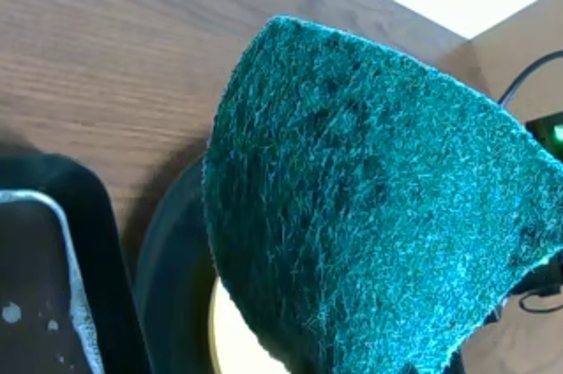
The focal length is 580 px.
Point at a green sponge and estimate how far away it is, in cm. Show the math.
Pixel: (390, 201)
Endpoints: (231, 82), (482, 322)
Span in pixels = sqrt((482 - 231)^2 + (322 - 82)^2) = 347 px
Physical span ≈ 5.9 cm
Depth = focal length * physical span / span in pixels = 580 * 5.9 / 347 = 9.9 cm
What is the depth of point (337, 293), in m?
0.088
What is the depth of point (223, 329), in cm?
36.3
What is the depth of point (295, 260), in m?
0.090
